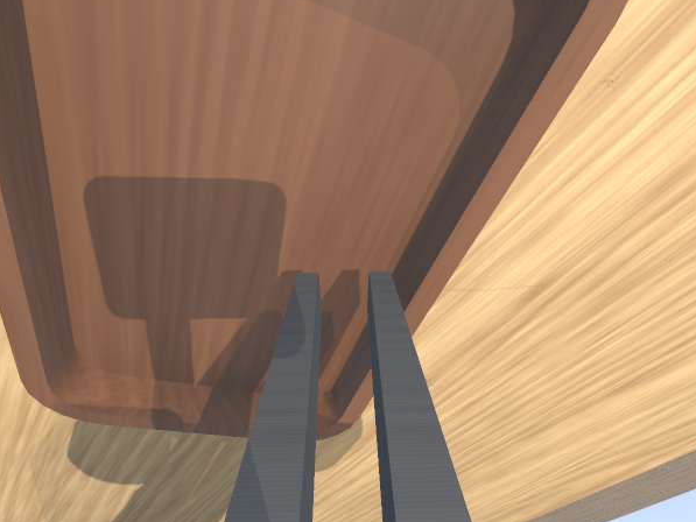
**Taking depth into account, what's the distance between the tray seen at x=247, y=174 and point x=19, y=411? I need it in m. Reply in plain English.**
Point x=19, y=411 lies at a distance from the tray seen at x=247, y=174 of about 0.160 m.

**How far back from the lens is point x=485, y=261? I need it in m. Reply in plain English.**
Seen from the camera, point x=485, y=261 lies at a depth of 0.126 m.

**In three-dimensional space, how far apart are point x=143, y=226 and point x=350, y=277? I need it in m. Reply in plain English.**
The 3D distance between point x=143, y=226 and point x=350, y=277 comes to 0.064 m.

